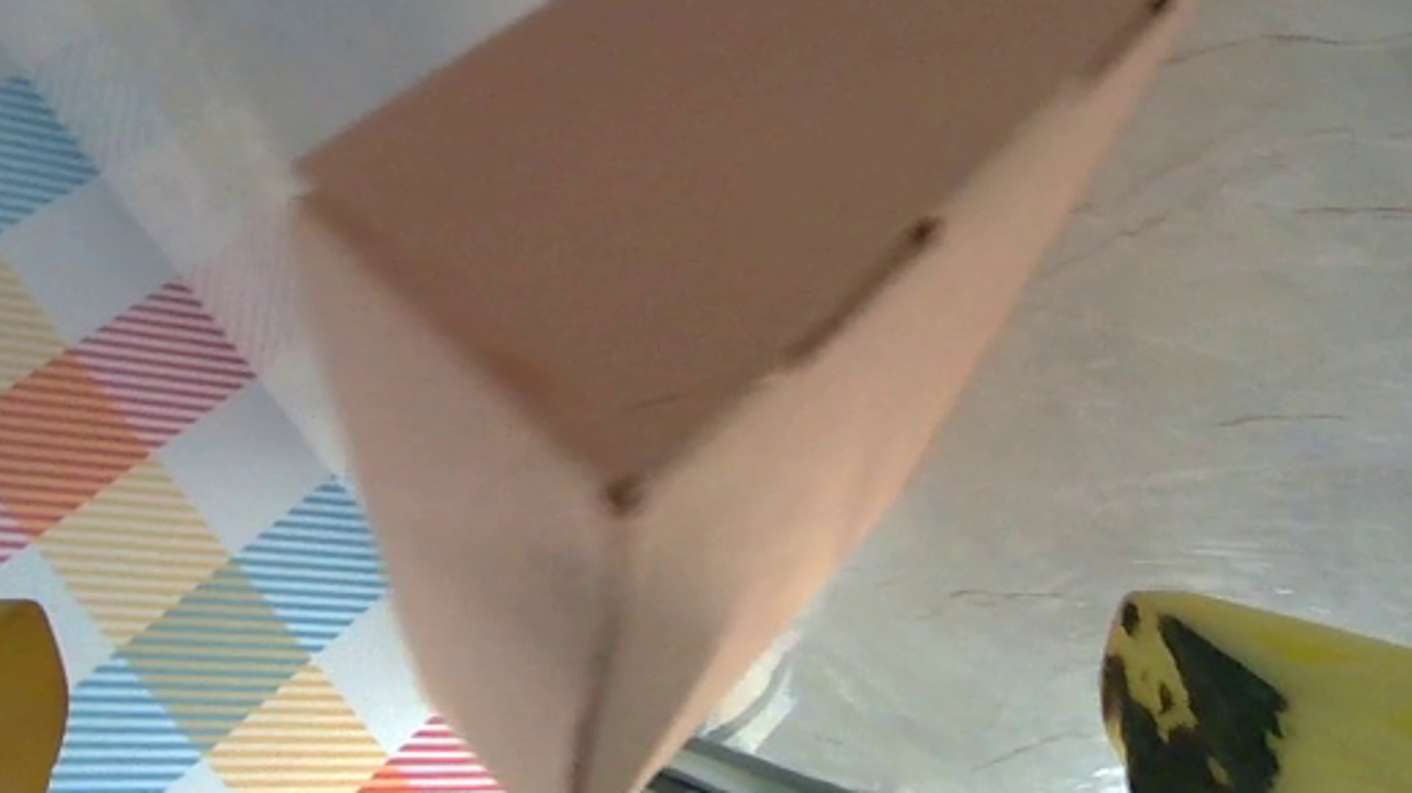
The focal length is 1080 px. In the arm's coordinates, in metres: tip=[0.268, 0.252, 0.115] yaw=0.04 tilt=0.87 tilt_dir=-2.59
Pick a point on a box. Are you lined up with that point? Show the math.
Box: at (663, 277)
Going straight down, the gripper lands at: (659, 573)
Error right in the picture ≈ -0.009 m
Error up in the picture ≈ 0.027 m
Picture right, in the arm's axes = (cos(yaw), sin(yaw)) = (cos(0.04), sin(0.04)) = (0.999, 0.040)
Picture up, in the arm's axes = (-sin(yaw), cos(yaw)) = (-0.040, 0.999)
Move = error right × picture right + error up × picture up = -0.009 × (0.999, 0.040) + 0.027 × (-0.040, 0.999) = (-0.010, 0.027) m
Target = tip + move = (0.268, 0.252) + (-0.010, 0.027) = (0.258, 0.279) m
Length of the move = √((-0.010)² + 0.027²) = 0.029 m
Lined up (within 0.02 m)? 0.029 ≥ 0.02, so no
